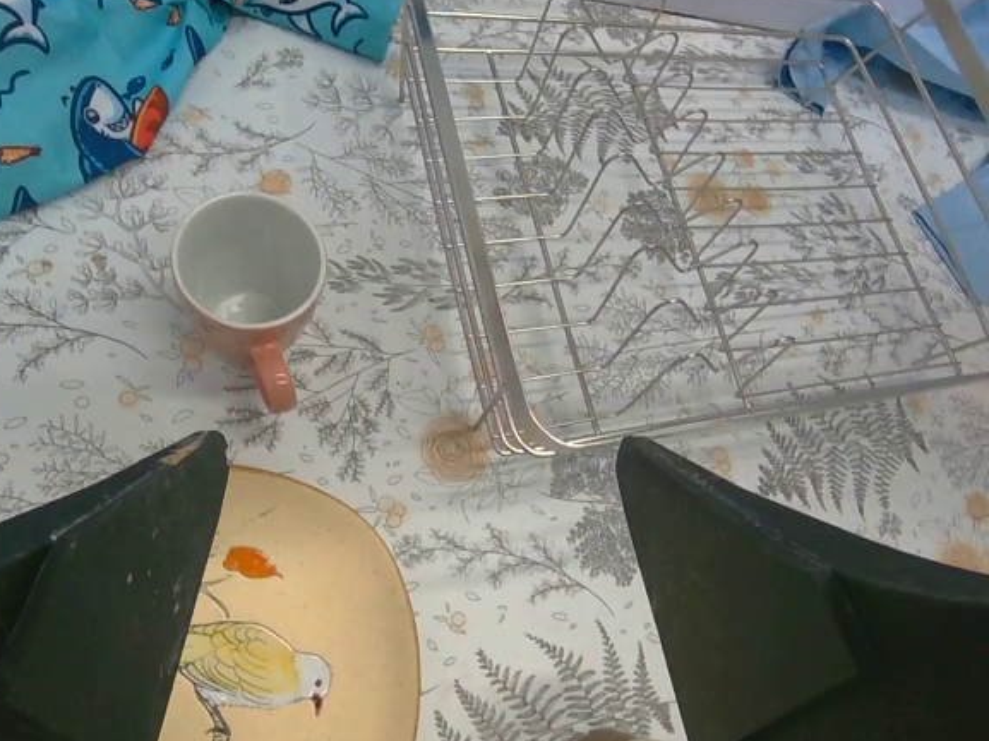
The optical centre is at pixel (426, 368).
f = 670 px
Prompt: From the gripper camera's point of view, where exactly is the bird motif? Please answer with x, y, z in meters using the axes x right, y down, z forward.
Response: (-0.090, 0.140, 0.318)

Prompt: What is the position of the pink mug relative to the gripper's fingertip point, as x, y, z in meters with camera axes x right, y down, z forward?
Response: (-0.093, -0.076, 0.203)

